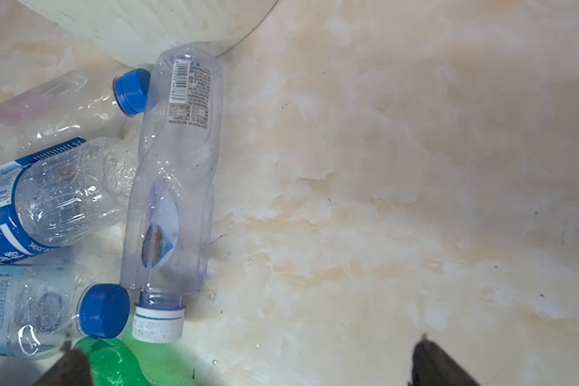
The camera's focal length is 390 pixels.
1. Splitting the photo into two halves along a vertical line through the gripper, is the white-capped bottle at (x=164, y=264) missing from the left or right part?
right
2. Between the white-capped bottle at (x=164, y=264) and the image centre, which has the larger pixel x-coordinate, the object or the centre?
the centre
